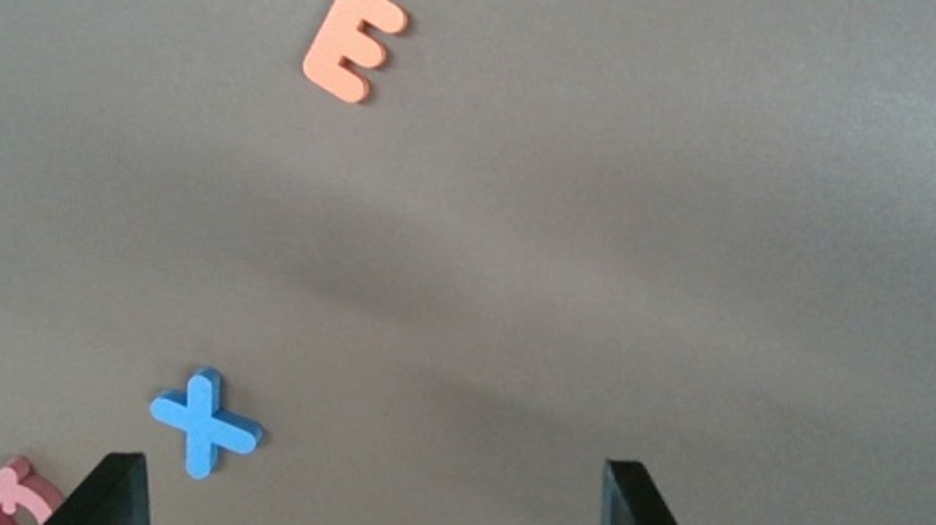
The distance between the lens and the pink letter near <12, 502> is 276 mm.
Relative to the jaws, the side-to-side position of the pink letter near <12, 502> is 138 mm to the left.
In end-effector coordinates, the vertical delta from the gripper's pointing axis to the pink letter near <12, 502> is 55 mm down.
